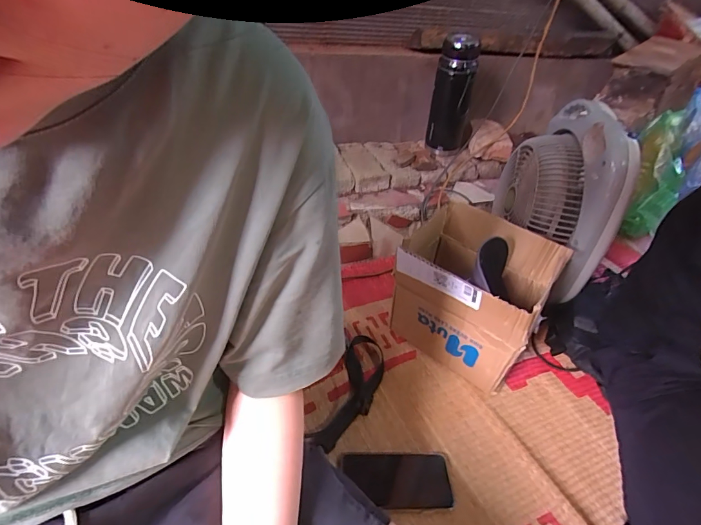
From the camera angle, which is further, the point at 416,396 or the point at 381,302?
the point at 381,302

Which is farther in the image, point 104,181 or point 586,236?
point 586,236

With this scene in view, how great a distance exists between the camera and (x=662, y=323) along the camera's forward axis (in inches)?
23.04

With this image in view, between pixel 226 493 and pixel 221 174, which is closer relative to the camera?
pixel 221 174

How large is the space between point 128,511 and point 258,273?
0.699ft

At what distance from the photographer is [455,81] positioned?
91.5 centimetres

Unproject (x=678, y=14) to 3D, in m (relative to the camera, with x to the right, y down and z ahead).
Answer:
(0.927, -0.702, 1.093)

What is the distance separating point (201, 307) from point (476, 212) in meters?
0.561

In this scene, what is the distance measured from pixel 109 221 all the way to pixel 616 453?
74.9cm

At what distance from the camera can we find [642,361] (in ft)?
2.015

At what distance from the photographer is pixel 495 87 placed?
42.68 inches

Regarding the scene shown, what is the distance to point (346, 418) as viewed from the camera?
637 millimetres

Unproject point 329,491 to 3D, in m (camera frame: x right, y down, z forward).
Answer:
(-0.020, 0.218, 0.374)

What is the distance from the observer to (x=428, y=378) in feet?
2.310

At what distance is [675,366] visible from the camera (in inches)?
22.43

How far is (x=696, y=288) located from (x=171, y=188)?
0.661 metres

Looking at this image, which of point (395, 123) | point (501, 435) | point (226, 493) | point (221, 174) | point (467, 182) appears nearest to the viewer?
point (221, 174)

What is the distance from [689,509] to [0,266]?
2.220 feet

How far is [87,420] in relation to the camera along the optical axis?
261 millimetres

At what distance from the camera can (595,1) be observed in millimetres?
1048

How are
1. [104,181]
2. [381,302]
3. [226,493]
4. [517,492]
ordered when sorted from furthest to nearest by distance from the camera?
[381,302]
[517,492]
[226,493]
[104,181]

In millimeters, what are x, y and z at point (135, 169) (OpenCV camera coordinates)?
(-107, -47, 200)

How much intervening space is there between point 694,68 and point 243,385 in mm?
1323
